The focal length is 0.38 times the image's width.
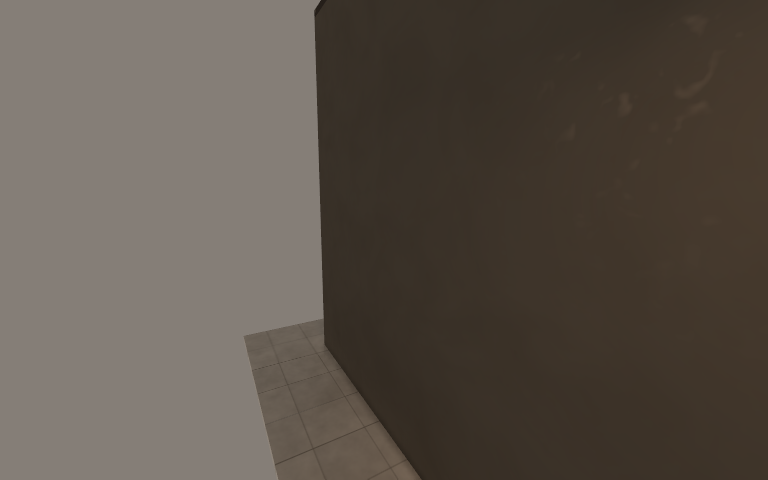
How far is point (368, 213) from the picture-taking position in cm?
173.8

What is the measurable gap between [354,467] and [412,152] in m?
1.553

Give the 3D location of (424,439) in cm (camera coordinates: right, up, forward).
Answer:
(18.8, -92.5, 143.6)

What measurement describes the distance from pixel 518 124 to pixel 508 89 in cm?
11.1

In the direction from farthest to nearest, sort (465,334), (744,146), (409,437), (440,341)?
(409,437) > (440,341) > (465,334) > (744,146)

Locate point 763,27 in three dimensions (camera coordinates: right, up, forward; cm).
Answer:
(59.4, 33.3, 48.4)

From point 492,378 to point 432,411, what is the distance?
0.458 meters

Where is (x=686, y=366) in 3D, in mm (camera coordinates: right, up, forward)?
(587, -245, 600)

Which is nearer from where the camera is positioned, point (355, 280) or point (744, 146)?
point (744, 146)

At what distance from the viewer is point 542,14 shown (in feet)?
2.578

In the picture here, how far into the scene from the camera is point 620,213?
2.213 ft

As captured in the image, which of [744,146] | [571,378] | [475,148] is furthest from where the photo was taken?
[475,148]

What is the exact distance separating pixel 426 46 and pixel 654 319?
1129 millimetres

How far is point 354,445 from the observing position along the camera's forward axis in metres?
1.677

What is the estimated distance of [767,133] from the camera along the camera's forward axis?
1.608ft

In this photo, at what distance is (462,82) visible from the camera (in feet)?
3.416

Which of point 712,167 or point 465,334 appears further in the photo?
point 465,334

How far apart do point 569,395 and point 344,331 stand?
1643 mm

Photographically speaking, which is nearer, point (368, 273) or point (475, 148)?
point (475, 148)

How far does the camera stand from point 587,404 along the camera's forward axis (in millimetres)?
772

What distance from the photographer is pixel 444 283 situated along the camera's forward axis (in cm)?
121.4

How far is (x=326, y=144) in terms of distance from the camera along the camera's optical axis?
2.229m

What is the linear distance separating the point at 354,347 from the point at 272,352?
89.3cm
